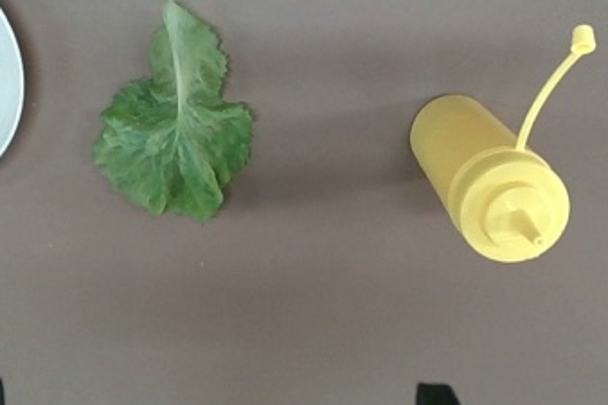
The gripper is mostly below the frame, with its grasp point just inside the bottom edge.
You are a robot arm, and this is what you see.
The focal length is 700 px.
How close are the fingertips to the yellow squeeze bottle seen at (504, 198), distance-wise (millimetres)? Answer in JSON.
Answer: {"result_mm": 189}
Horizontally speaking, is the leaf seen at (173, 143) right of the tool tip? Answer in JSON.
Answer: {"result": false}
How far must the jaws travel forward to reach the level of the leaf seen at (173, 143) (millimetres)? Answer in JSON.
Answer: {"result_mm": 378}
